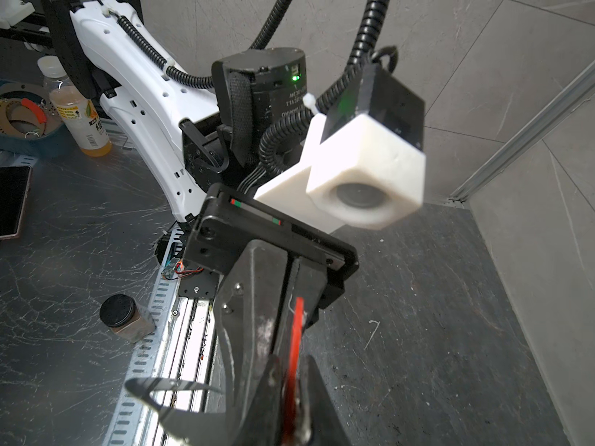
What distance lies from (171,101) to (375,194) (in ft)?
0.807

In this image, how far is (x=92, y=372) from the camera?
0.394 m

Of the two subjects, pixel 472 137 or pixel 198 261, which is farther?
pixel 472 137

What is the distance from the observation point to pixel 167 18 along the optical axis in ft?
1.586

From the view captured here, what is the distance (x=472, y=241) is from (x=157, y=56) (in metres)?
0.831

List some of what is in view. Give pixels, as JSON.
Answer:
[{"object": "flat grey keyring", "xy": [166, 389]}]

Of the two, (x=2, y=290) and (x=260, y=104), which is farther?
(x=2, y=290)

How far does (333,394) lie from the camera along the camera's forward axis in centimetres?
45.7

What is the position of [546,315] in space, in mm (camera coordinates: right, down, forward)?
(576, 201, 595)

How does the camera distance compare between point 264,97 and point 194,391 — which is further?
point 194,391

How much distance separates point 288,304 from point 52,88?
0.660 m

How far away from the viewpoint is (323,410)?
0.212 ft

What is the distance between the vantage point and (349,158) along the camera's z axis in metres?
0.078

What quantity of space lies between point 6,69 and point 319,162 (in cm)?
113.1

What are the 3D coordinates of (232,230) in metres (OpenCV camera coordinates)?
(-0.033, 0.003, 0.125)

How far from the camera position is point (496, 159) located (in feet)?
2.434

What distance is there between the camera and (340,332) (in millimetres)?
516

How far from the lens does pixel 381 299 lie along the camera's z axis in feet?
1.885
